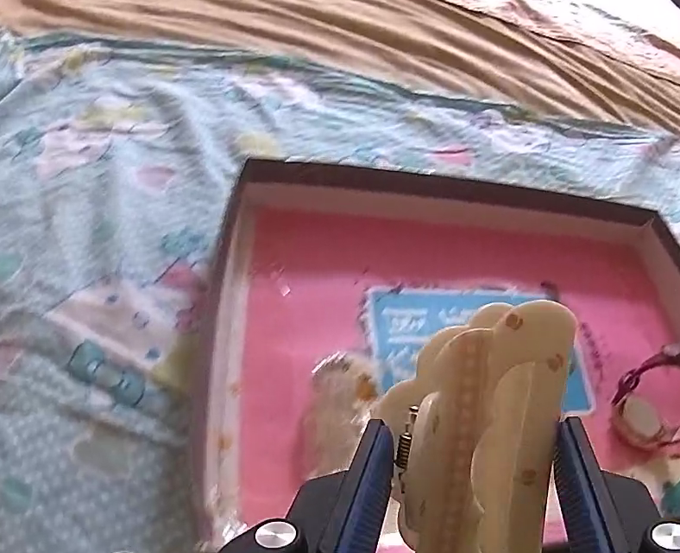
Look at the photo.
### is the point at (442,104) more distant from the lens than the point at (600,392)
Yes.

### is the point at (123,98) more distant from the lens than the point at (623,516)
Yes.

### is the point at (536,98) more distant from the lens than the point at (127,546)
Yes.

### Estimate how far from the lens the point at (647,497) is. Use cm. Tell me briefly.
Looks like 7.8 centimeters.

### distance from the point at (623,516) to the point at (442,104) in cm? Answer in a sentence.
I'd say 45.0 centimeters.

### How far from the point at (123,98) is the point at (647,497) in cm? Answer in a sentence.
It comes to 45.9 centimeters.

